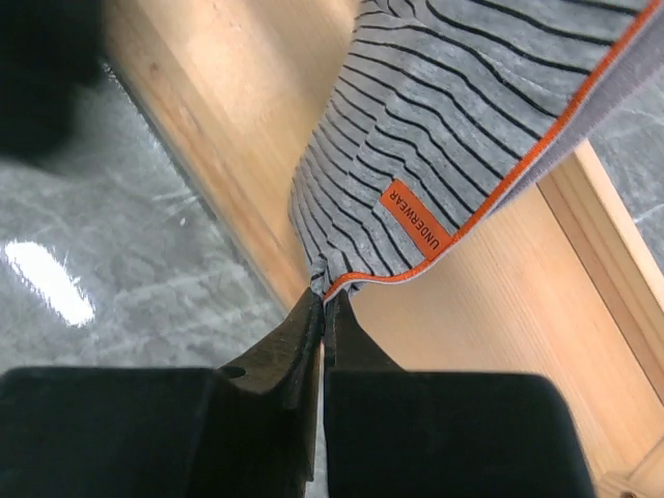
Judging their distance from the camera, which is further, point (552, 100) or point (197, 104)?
point (197, 104)

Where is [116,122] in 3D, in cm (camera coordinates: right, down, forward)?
(-13.7, -7.6, 24.7)

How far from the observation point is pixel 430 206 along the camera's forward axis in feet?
0.399

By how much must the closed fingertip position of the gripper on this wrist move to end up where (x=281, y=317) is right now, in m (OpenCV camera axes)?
(-0.033, 0.028, 0.118)

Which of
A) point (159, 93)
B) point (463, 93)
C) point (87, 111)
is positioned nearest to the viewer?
point (463, 93)

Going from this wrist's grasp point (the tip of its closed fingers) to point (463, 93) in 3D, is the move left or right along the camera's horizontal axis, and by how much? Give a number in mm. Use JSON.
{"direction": "right", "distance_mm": 39}

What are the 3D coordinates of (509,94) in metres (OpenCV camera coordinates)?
(0.042, -0.038, 0.101)

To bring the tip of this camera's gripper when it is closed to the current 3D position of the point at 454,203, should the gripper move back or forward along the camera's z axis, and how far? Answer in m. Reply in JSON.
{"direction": "back", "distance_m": 0.034}

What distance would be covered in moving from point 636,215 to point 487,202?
339 millimetres

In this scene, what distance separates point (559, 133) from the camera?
0.091m

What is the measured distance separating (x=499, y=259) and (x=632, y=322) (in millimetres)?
124

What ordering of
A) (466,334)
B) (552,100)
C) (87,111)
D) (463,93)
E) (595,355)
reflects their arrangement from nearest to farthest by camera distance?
1. (552,100)
2. (463,93)
3. (87,111)
4. (466,334)
5. (595,355)

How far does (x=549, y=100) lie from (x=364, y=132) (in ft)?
0.218

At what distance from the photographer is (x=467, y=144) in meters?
0.112

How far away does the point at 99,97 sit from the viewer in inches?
9.65

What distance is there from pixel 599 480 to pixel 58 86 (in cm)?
47.7

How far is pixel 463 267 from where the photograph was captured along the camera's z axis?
301 millimetres

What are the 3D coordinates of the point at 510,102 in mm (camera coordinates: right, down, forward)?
(43, -36, 101)

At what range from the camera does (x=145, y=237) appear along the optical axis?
248 mm

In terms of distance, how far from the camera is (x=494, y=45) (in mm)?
103

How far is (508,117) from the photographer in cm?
10.2

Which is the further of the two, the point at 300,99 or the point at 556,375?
the point at 556,375

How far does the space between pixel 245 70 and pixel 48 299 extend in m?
0.183

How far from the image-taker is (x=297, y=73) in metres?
0.276

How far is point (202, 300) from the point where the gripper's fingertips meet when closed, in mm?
133

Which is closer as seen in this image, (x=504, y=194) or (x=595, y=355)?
(x=504, y=194)

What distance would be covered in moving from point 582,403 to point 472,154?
30.5 centimetres
